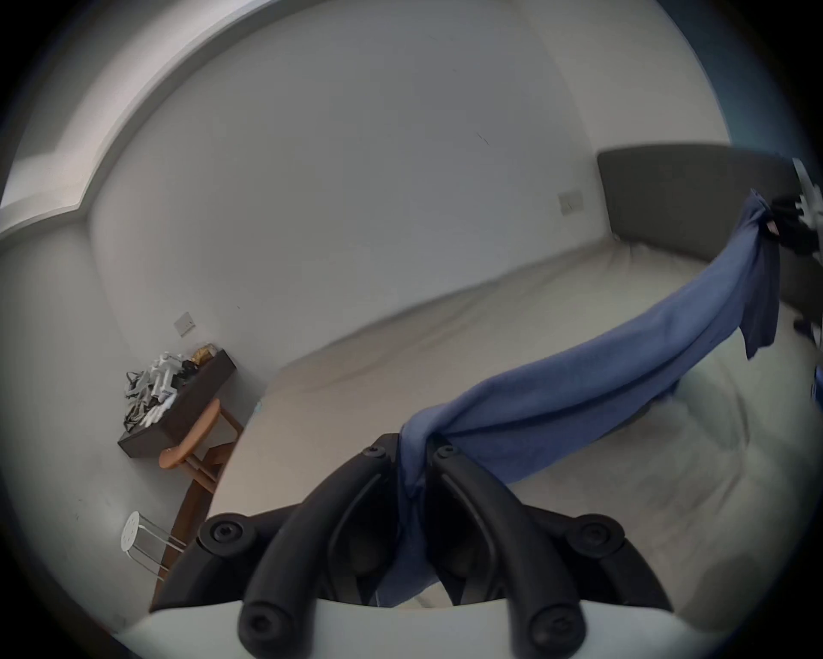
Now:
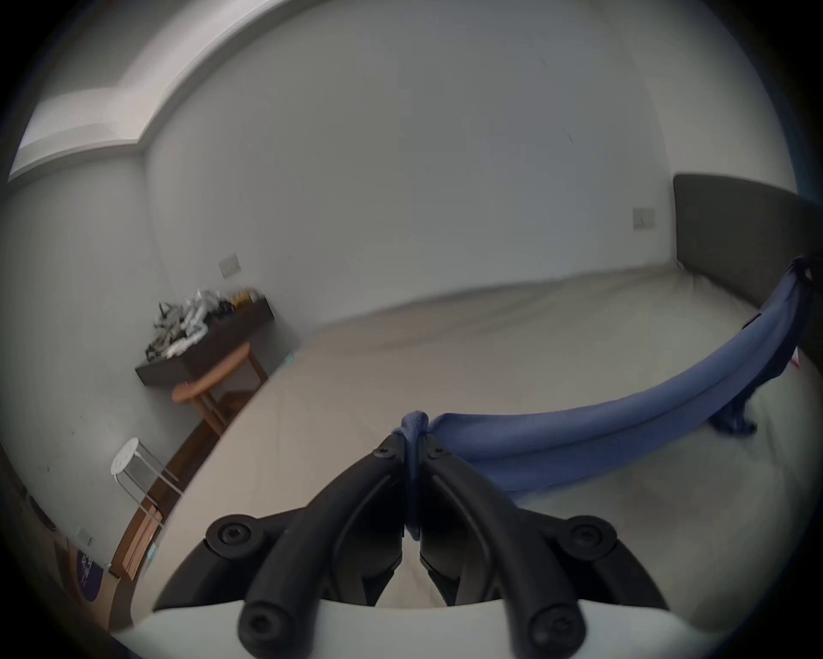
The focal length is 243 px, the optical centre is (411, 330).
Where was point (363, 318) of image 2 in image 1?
[319, 353]
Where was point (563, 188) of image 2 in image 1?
[486, 191]
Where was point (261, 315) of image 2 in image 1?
[223, 369]
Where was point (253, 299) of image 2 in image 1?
[213, 353]
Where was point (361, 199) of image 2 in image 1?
[295, 240]
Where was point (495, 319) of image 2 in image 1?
[439, 332]
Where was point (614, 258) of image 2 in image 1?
[549, 245]
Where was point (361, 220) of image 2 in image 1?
[298, 260]
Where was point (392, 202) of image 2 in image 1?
[325, 238]
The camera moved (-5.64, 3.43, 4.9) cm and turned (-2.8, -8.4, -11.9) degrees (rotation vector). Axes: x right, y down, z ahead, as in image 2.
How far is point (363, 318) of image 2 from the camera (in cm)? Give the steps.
Same point in image 1: (319, 353)
Lens distortion: small
Without the rotation = (319, 353) rotated by (2.8, 8.4, 11.9) degrees = (356, 325)
Disparity in x = 356 - 363 = -7 px, too small to triangulate
Estimated depth ≈ 112.3 cm
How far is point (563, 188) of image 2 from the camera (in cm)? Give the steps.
Same point in image 1: (486, 191)
Lens distortion: too large to triangulate
Estimated depth ≈ 78.5 cm
